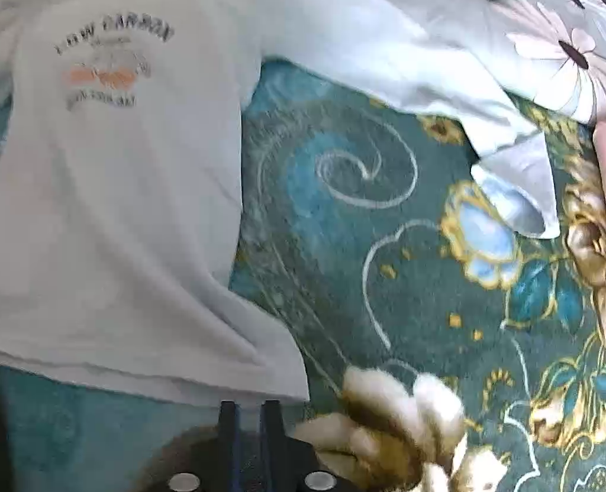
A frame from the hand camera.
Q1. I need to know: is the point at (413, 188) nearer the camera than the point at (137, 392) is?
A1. no

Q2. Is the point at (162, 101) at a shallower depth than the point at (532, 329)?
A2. no

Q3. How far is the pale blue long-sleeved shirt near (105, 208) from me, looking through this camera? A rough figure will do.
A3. 0.24m

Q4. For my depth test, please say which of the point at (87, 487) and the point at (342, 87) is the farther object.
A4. the point at (342, 87)

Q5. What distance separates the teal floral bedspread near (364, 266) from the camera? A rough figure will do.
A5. 0.25m

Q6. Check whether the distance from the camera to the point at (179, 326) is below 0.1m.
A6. no

